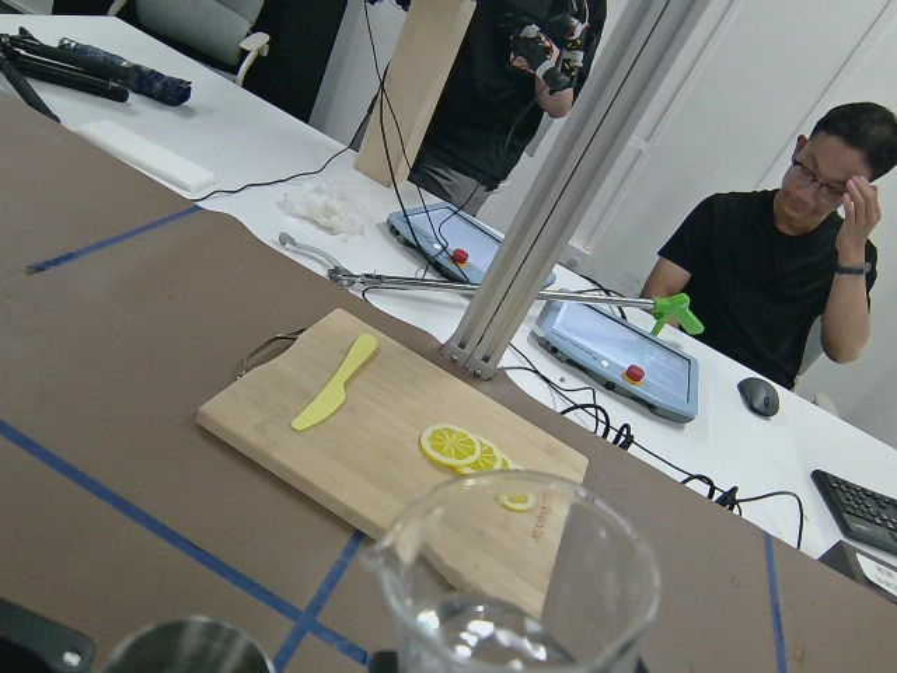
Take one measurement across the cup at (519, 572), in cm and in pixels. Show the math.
Actual size ≈ 7.1 cm
Opposite edges: (374, 572), (658, 572)
Size in the image = 658 − 374 = 284 px
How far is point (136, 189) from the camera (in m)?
0.800
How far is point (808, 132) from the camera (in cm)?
222.9
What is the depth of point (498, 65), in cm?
151.1
